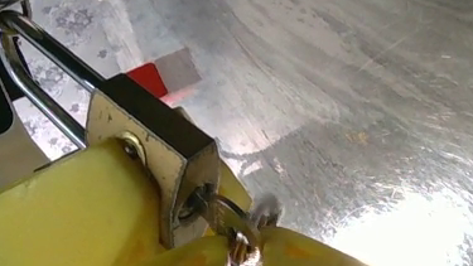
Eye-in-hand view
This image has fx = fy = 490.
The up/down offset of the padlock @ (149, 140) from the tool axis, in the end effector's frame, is 2 cm up.
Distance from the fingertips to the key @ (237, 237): 1 cm.
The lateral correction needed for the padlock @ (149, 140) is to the left.
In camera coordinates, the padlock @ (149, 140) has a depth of 9 cm.
